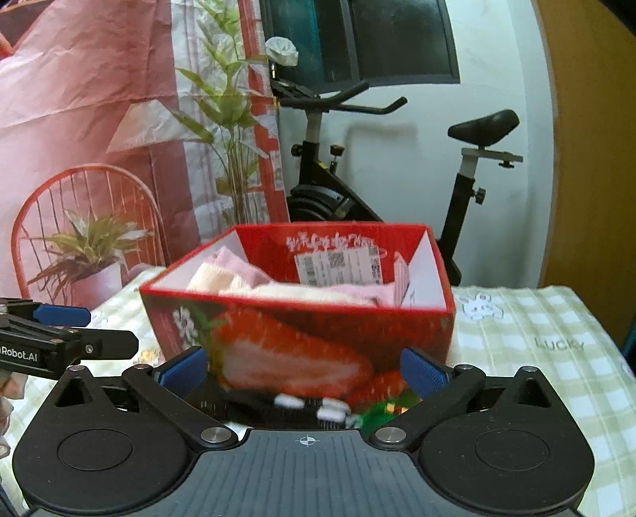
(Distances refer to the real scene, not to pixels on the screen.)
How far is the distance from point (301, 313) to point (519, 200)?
3.783 feet

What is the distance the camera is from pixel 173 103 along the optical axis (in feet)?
2.120

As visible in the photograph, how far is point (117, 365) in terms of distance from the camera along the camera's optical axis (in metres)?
0.361

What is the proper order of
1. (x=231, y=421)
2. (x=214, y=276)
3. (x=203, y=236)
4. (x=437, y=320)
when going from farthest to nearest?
(x=203, y=236), (x=214, y=276), (x=231, y=421), (x=437, y=320)

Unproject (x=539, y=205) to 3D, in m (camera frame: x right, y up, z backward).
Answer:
(0.771, 0.234, -0.721)

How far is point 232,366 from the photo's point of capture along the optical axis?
0.284m

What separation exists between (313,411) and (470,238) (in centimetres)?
115.2

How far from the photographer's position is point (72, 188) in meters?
0.489

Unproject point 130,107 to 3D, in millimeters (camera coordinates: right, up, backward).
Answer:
(-425, 417, -551)

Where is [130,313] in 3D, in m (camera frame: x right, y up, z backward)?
(-0.328, -0.069, -0.494)

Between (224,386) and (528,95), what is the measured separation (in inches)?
50.10

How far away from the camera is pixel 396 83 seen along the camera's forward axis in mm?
1043

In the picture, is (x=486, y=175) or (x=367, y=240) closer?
(x=367, y=240)

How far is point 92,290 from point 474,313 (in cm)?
78.3

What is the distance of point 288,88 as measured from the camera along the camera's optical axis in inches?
39.60

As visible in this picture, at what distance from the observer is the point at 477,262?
1.122 m

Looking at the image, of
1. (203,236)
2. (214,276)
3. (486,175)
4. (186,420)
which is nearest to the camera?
(186,420)

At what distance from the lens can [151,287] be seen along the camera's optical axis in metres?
0.297

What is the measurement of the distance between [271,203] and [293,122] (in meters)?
0.478

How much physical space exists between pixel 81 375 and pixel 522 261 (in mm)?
1294

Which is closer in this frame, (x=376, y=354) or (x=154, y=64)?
(x=376, y=354)

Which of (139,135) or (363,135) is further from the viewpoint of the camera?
(363,135)

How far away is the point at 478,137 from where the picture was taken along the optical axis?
68.6 centimetres
